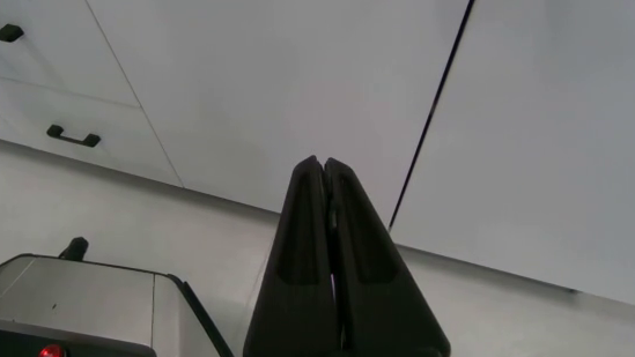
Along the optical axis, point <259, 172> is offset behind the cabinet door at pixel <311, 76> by 16.4 cm.
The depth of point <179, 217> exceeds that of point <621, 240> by 29.2 cm.
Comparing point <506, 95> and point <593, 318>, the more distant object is point <593, 318>.
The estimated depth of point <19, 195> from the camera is 76.6 cm.
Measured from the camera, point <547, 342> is 60.6 cm away.
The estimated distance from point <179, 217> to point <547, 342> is 66.9 cm.
